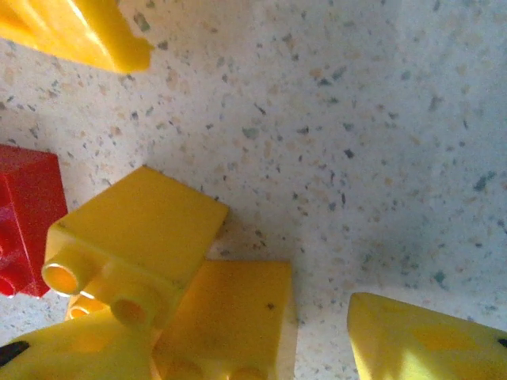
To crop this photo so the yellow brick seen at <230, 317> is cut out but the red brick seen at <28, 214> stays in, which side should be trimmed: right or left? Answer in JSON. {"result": "right"}
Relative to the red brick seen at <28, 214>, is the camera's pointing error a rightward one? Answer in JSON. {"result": "yes"}
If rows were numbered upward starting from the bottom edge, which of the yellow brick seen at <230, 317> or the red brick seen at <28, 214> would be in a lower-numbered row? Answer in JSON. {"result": "the yellow brick"}
